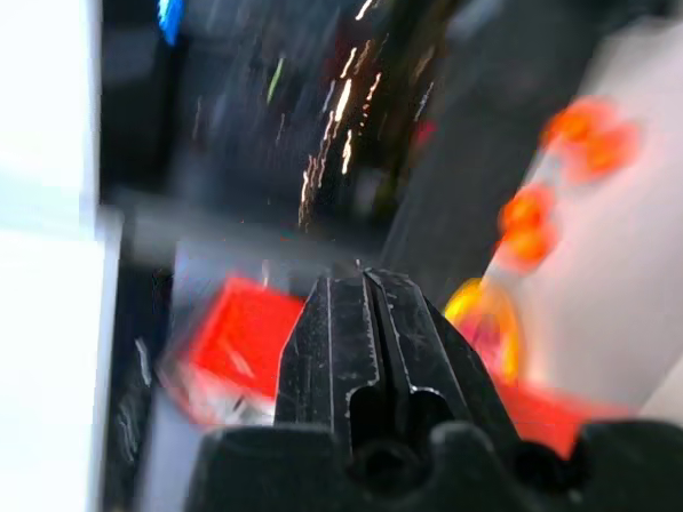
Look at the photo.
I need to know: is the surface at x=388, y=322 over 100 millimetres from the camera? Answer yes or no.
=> No
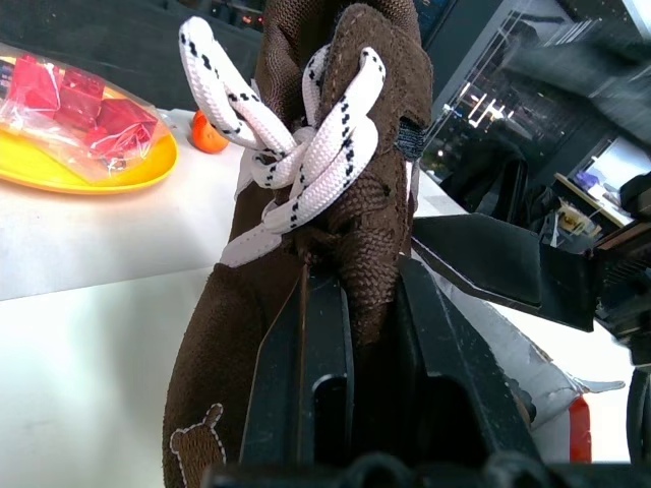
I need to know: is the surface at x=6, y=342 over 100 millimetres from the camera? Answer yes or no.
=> Yes
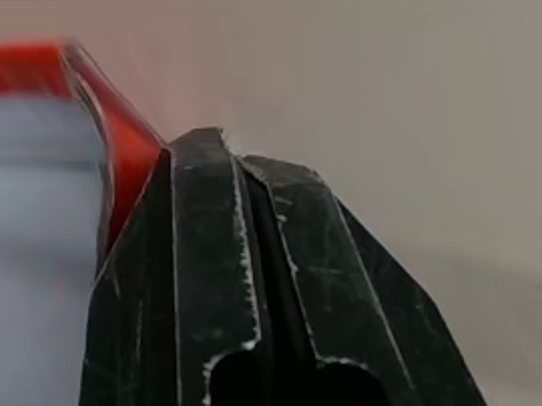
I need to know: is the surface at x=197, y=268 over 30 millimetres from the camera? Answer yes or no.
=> Yes
